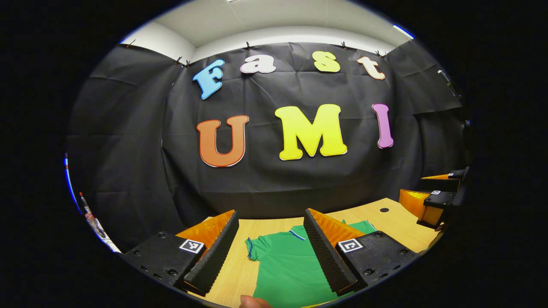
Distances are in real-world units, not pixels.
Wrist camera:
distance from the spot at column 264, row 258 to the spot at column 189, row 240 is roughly 38.8 cm
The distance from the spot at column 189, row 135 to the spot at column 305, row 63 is 88.1 cm.
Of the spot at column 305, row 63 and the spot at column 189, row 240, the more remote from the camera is the spot at column 305, row 63.
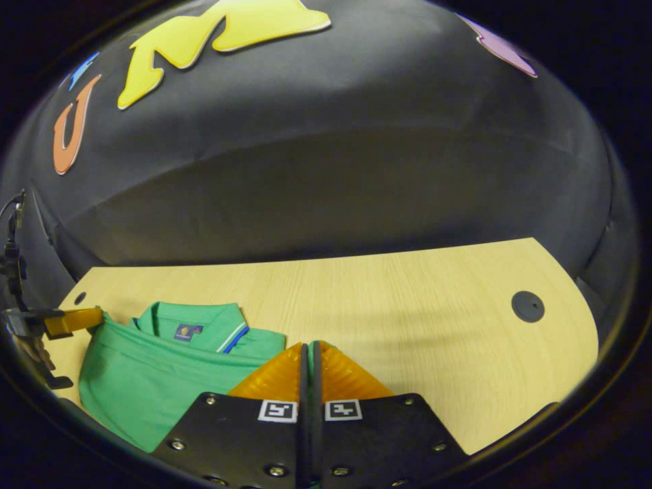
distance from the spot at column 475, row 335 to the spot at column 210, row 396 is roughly 21.8 cm
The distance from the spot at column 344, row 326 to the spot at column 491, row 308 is 16.5 cm.
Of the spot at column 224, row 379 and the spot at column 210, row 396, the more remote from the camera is the spot at column 224, row 379.
